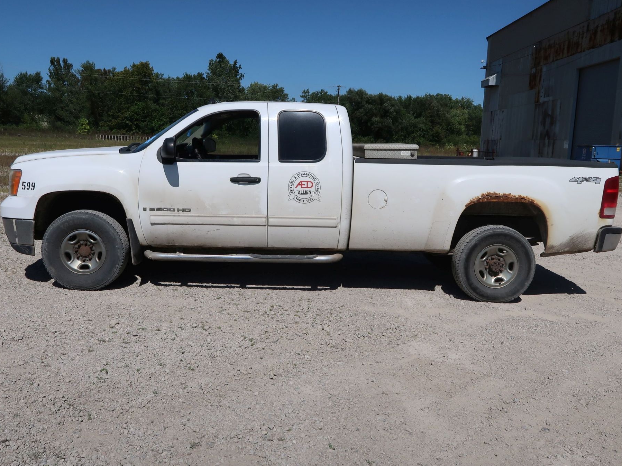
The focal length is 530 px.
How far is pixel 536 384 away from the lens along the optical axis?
4.00 m

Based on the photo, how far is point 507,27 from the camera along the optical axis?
129 feet

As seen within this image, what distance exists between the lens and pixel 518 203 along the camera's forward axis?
5842 mm

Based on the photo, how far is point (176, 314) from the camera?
205 inches

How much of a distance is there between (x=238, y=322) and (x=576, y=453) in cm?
297

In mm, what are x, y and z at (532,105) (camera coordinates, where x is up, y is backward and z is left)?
(8359, -35112, -14498)

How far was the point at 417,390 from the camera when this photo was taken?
152 inches

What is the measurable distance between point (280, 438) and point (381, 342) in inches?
67.5

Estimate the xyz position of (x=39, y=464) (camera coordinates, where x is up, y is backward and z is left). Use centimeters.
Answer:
(-124, -284, 145)

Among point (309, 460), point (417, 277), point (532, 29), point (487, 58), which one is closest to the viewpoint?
point (309, 460)

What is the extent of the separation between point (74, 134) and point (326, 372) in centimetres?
6578

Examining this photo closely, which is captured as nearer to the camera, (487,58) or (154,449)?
(154,449)

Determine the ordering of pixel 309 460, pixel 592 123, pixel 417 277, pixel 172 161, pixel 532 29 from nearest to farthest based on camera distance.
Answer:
pixel 309 460 < pixel 172 161 < pixel 417 277 < pixel 592 123 < pixel 532 29

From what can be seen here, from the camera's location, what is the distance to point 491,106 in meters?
42.0

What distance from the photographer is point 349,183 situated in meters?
5.52

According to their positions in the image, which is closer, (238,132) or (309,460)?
(309,460)

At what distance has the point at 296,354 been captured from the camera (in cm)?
438

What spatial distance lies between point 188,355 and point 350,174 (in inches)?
96.5

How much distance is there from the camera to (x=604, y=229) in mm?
5695

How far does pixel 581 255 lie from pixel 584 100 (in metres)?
24.5

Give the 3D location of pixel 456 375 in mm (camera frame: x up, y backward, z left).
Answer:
(-1091, -4098, -1112)

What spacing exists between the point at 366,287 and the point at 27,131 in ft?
222

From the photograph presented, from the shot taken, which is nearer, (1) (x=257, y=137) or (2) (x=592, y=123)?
(1) (x=257, y=137)
